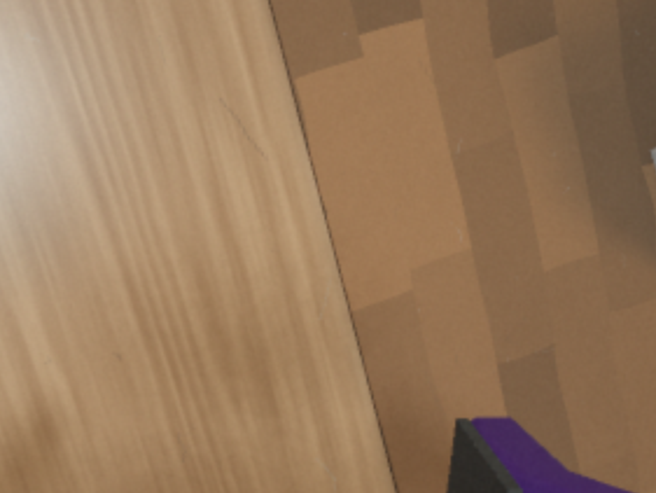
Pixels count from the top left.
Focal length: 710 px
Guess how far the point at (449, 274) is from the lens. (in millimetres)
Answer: 243 millimetres or so.
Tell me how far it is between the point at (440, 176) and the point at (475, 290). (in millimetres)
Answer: Roughly 40 millimetres in a straight line.
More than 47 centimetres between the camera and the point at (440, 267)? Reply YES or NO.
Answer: NO.
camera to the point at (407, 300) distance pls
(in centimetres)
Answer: It's roughly 23.8 centimetres from the lens.
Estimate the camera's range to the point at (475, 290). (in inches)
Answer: Around 9.7 inches.
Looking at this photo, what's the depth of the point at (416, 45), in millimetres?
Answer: It's roughly 234 millimetres from the lens.
